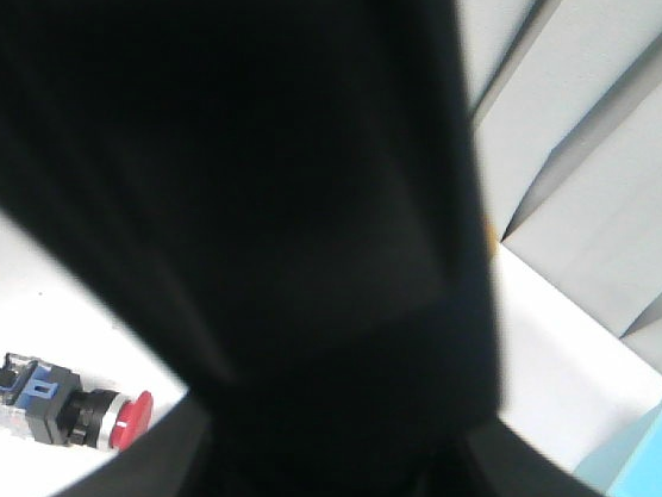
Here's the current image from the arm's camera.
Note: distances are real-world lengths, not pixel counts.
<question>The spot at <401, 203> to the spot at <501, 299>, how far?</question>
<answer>0.464m</answer>
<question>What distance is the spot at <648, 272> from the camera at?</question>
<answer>0.454m</answer>
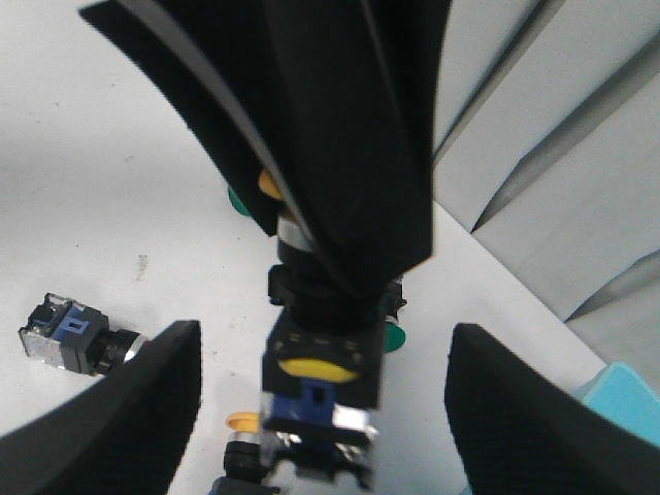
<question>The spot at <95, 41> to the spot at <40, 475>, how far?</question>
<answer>0.535m</answer>
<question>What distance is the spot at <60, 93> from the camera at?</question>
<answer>0.450m</answer>
